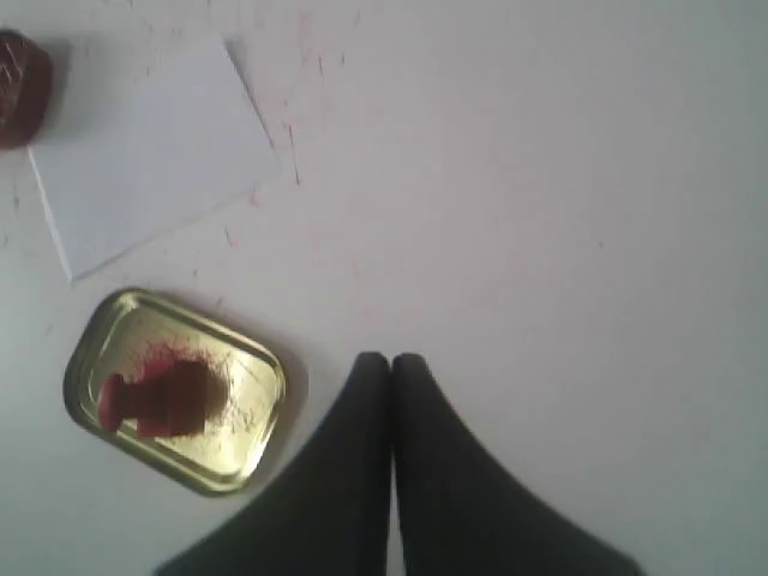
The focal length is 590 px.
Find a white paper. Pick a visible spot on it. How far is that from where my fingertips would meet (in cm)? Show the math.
Where the fingertips would meet: at (390, 429), depth ≈ 12.0 cm
White paper: at (150, 150), depth ≈ 37.2 cm
Ahead = object depth − fingertip depth = 37.2 − 12.0 = 25.2 cm
Right of the fingertips ≈ -14.7 cm
Down from the fingertips ≈ -10.4 cm
Straight-line distance = √(ahead² + right² + down²) = √(25.2² + (-14.7)² + (-10.4)²) = 31.0 cm
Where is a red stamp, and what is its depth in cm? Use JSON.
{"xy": [150, 402], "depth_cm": 29.5}
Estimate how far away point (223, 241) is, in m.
0.34
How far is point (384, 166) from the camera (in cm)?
32.9
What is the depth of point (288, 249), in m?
0.33
